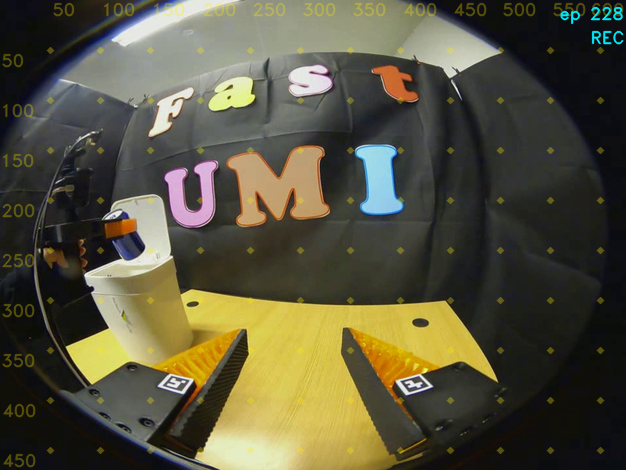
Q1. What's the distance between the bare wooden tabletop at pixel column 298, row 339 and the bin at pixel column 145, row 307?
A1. 35.9 cm

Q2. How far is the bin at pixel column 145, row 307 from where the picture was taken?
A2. 28.6 cm

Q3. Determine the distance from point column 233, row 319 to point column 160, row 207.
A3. 41.3 cm

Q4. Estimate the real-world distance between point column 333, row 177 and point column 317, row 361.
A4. 60.5 cm

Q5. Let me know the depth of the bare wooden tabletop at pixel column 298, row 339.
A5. 46.2 cm

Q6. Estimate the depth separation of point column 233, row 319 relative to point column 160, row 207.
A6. 13.9 cm

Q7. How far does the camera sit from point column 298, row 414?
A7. 22.1 cm

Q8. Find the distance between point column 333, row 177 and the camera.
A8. 69.3 cm

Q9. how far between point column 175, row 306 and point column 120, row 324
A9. 14.8 cm

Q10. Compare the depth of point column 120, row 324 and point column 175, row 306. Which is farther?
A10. point column 175, row 306

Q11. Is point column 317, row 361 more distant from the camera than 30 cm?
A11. yep

